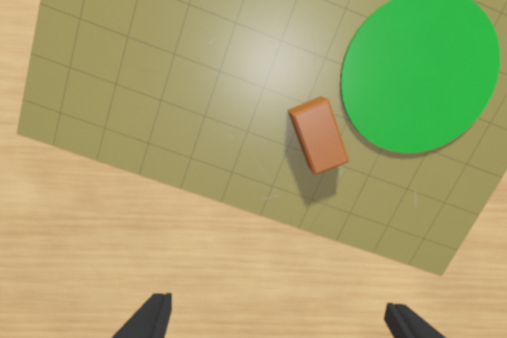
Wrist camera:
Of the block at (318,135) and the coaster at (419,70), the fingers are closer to the block.
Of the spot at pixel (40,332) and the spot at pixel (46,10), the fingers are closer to the spot at pixel (46,10).
